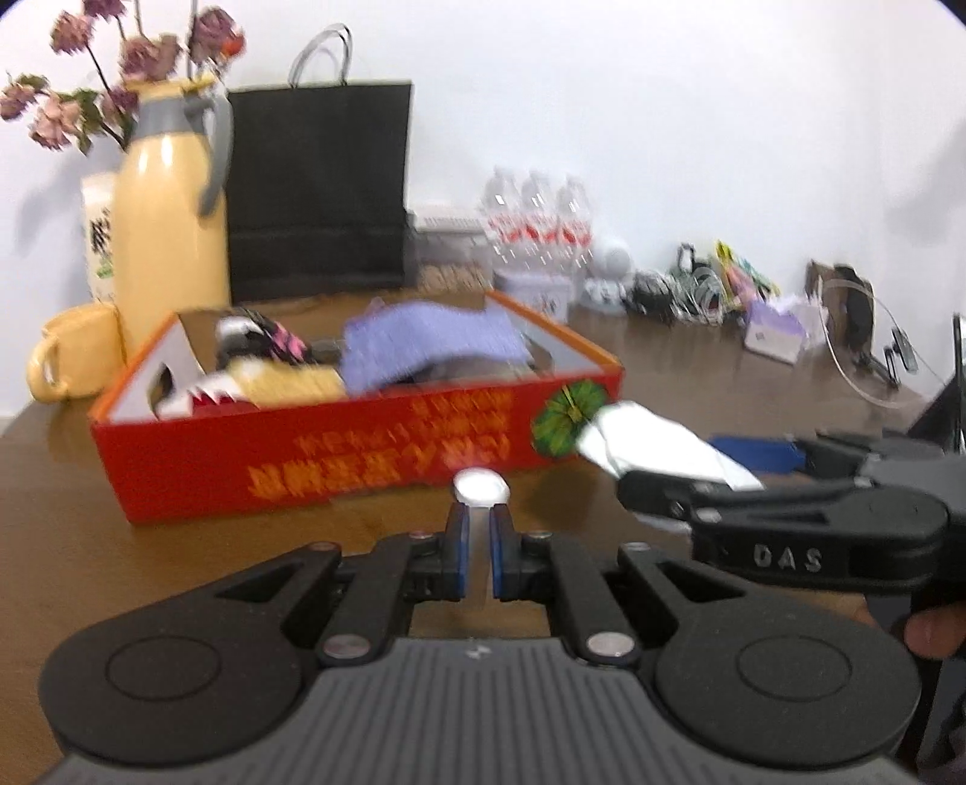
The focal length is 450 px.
Pushing the red cardboard box at pixel x=239, y=462 to the purple cloth at pixel x=393, y=342 moves it, in depth from the camera, farther
Compared with the red cardboard box at pixel x=239, y=462, the purple cloth at pixel x=393, y=342 sits to the right in the photo.
In this picture, the small white round bottle cap at pixel x=474, y=486 is positioned, with respect to the red cardboard box at pixel x=239, y=462, to the right.
